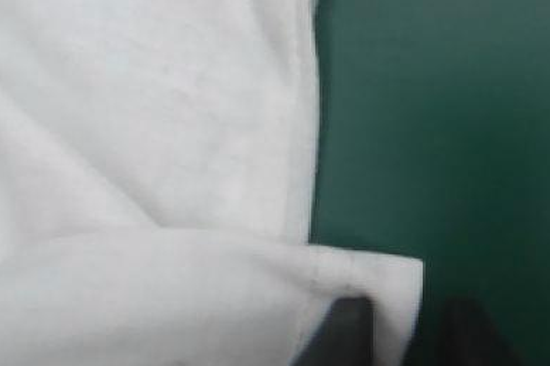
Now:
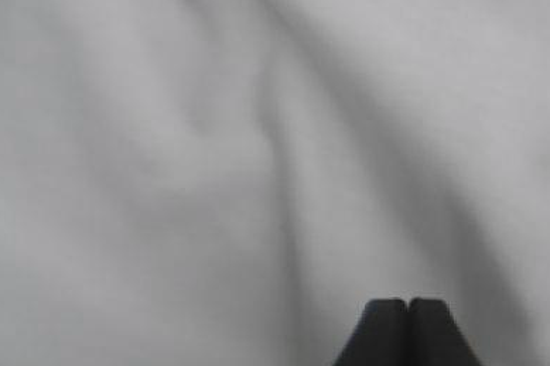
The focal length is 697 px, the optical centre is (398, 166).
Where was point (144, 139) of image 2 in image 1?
out of view
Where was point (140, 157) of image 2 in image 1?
out of view
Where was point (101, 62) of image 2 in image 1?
out of view
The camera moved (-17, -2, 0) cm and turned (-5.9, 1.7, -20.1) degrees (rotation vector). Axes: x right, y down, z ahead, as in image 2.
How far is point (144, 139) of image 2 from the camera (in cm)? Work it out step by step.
In image 1: out of view, so can't triangulate
Estimated depth ≈ 14.9 cm
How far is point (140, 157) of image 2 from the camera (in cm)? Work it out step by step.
In image 1: out of view, so can't triangulate
Estimated depth ≈ 15.0 cm
